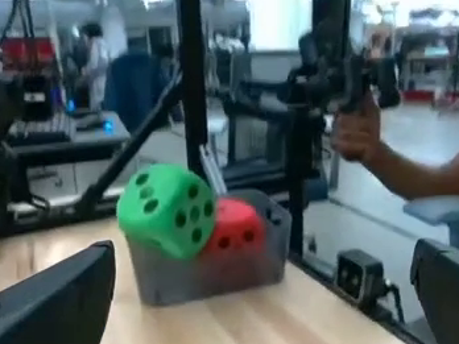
1. left or right to line up w/ the green die?
left
2. If the end effector travels 15 cm straight along where it's pointed, does it stop short of the green die? Yes or no?
yes
